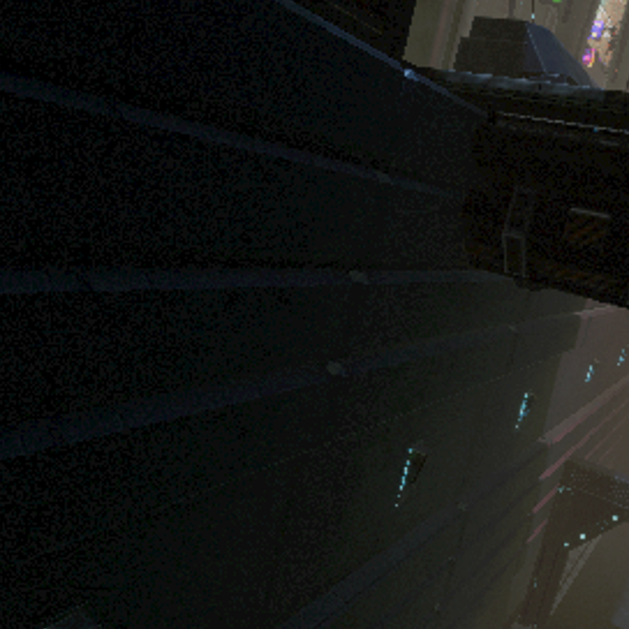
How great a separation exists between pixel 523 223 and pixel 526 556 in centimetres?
1374

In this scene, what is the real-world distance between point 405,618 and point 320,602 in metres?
3.03

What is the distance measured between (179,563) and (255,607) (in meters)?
1.75

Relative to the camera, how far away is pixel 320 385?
6.76m

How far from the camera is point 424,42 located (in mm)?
16321

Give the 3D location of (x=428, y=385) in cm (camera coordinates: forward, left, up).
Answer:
(926, -140, -86)

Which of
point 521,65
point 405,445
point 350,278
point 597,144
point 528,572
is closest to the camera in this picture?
point 350,278

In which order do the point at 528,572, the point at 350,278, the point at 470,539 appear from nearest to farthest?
the point at 350,278 → the point at 470,539 → the point at 528,572

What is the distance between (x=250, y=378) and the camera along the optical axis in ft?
19.9

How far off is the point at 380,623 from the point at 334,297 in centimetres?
612

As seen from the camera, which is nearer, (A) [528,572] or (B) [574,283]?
(B) [574,283]

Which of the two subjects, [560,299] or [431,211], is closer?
[431,211]

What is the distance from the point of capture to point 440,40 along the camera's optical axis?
16.6m

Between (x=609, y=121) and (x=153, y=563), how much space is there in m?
6.63

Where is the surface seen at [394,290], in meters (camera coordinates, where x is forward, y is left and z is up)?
(7.54, -0.80, 0.25)

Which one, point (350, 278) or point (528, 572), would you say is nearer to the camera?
point (350, 278)

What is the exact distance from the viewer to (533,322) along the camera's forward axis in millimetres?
13455

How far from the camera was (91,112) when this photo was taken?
12.1 feet

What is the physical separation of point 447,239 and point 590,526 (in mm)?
14724

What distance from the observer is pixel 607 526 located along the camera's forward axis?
2006 cm

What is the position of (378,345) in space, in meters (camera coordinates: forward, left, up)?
(7.60, -0.64, -0.31)

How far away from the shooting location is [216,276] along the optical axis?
16.7ft

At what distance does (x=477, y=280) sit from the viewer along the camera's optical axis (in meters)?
9.71
